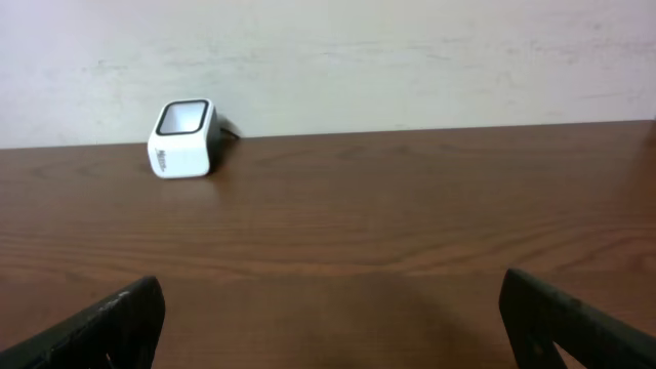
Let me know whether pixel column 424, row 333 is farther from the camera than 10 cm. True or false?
True.
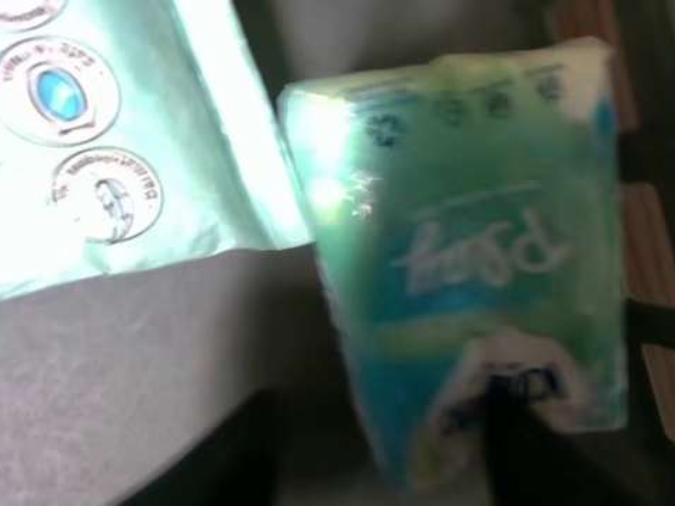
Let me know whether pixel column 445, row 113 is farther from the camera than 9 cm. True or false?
False.
